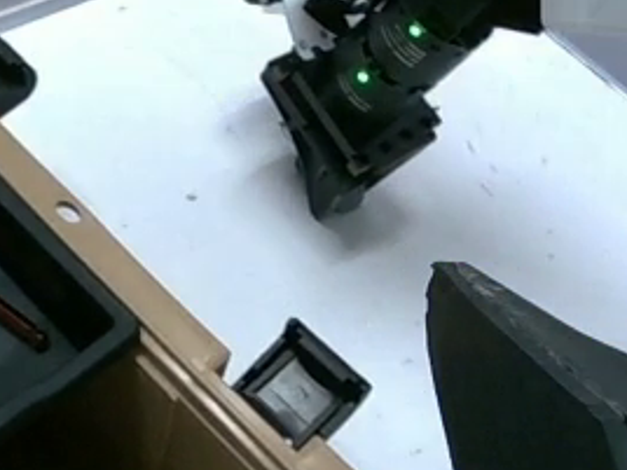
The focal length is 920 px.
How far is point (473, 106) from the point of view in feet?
2.559

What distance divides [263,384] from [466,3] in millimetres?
211

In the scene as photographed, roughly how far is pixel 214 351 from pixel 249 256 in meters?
0.245

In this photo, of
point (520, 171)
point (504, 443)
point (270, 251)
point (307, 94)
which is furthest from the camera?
point (520, 171)

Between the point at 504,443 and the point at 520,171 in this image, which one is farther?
the point at 520,171

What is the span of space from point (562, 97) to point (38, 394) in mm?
581

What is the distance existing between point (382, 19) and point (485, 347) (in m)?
0.423

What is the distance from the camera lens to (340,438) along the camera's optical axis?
1.905 ft

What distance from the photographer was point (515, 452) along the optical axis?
112mm

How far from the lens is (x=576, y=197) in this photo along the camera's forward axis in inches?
29.25

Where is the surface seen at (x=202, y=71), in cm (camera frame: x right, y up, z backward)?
(-9.1, 13.3, -73.8)

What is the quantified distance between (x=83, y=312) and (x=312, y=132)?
242 mm

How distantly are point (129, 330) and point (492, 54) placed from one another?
1.758ft

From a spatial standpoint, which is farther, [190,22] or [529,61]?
[529,61]

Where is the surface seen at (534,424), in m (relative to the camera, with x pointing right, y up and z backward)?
(0.024, -0.021, -0.106)

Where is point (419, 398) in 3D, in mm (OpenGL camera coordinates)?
(66, -104, -609)

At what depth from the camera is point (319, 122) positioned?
592mm

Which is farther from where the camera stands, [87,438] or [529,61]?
[529,61]

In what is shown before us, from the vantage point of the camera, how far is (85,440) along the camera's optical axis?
20.00 inches

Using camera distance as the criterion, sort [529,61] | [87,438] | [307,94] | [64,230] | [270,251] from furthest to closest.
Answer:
[529,61] > [270,251] > [307,94] > [87,438] > [64,230]

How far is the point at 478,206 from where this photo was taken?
0.716 metres

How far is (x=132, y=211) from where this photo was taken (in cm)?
64.3

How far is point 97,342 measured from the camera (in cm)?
38.2
